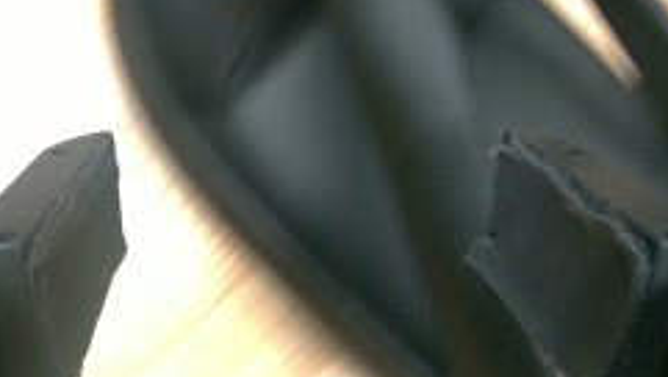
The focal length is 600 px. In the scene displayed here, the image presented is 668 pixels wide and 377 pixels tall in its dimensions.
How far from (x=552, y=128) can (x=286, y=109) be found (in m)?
0.084

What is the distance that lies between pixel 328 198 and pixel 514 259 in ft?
0.268

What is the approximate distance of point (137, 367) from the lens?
0.166 m

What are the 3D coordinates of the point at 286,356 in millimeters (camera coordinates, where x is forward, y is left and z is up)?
(173, 14, -48)

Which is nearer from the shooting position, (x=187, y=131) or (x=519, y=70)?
(x=187, y=131)

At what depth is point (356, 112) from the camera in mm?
186

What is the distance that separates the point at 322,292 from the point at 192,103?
0.226 feet

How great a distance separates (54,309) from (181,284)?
0.097m

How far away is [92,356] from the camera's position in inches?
6.49

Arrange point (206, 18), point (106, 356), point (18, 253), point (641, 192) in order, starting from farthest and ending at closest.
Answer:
point (206, 18) > point (106, 356) > point (641, 192) > point (18, 253)

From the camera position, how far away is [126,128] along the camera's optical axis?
0.179 meters

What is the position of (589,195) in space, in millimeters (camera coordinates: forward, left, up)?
(88, -35, -1)

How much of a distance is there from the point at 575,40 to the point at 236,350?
14.5 cm

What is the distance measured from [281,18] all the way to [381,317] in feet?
0.320

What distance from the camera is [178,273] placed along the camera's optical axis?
0.567 feet

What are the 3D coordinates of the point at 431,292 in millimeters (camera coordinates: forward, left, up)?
(172, -26, -29)

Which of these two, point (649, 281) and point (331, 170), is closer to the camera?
point (649, 281)

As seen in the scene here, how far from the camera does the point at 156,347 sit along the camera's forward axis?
0.551 feet

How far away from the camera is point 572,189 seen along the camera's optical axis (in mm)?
90

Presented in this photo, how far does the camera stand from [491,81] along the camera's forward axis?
0.197 metres

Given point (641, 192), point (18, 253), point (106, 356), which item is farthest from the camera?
point (106, 356)

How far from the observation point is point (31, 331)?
0.232 ft

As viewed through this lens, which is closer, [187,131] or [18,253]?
[18,253]
